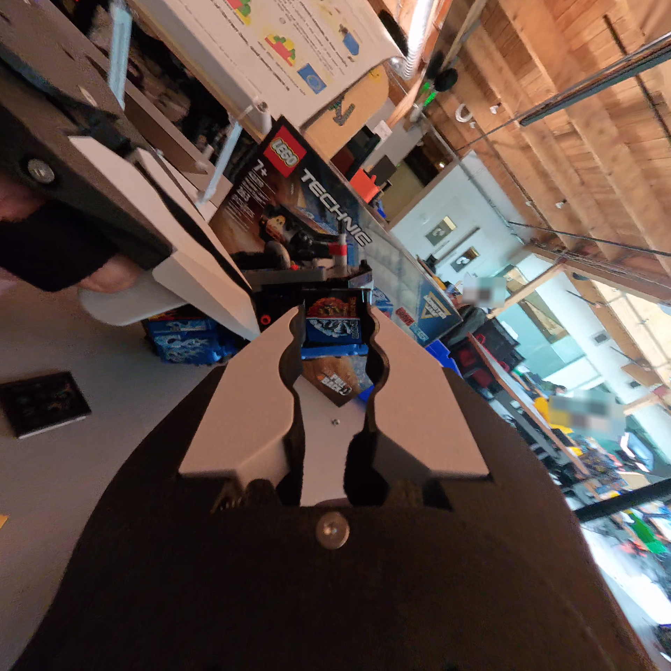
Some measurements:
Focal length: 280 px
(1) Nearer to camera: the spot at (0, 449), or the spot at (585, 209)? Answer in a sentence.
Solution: Depth-wise, of the spot at (0, 449) and the spot at (585, 209), the nearer is the spot at (0, 449).
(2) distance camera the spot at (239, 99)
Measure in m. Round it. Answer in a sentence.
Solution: Relative to the camera, the spot at (239, 99) sits at a depth of 0.3 meters.
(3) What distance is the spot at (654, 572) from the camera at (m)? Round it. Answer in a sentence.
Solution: The z-distance from the camera to the spot at (654, 572) is 3.7 meters.
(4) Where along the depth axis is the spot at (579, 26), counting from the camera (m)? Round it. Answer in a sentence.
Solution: From the lens, the spot at (579, 26) is about 2.9 meters away.
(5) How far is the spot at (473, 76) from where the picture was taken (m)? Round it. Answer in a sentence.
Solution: The depth of the spot at (473, 76) is 4.7 meters.
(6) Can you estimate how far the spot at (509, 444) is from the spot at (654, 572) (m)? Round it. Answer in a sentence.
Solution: The 3D distance between the spot at (654, 572) and the spot at (509, 444) comes to 6.2 meters.
